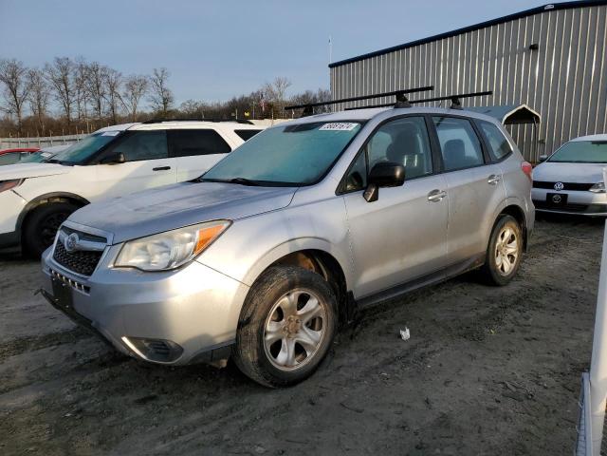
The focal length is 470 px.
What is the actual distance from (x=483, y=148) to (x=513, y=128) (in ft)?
47.4

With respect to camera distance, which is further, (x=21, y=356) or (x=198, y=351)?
(x=21, y=356)

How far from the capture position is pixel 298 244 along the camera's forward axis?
295 centimetres

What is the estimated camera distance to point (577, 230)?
774cm

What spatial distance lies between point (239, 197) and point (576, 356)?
103 inches

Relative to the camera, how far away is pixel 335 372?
3166mm

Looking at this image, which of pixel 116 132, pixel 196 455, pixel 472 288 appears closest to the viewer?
pixel 196 455

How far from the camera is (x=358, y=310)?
3.37 m

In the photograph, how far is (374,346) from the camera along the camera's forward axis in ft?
11.7

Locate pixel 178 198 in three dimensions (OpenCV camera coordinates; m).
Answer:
(-0.86, -0.21, 3.25)

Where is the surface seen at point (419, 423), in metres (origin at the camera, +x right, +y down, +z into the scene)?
(0.64, 1.07, 2.60)

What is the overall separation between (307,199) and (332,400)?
126 cm

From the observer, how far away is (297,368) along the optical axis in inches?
117

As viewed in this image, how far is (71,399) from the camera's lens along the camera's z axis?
2914 millimetres

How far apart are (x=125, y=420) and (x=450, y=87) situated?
61.4 ft

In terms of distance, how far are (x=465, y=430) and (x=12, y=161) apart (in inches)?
575

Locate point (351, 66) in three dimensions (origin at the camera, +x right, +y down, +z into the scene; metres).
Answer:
(2.33, -7.83, 22.97)

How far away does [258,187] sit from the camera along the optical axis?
3.36 m

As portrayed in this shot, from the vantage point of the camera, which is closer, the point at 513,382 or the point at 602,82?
the point at 513,382

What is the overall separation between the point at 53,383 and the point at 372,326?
2390 mm

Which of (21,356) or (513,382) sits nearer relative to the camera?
(513,382)

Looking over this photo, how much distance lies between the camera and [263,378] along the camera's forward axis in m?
2.83

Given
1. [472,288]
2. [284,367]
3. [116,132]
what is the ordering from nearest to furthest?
[284,367], [472,288], [116,132]
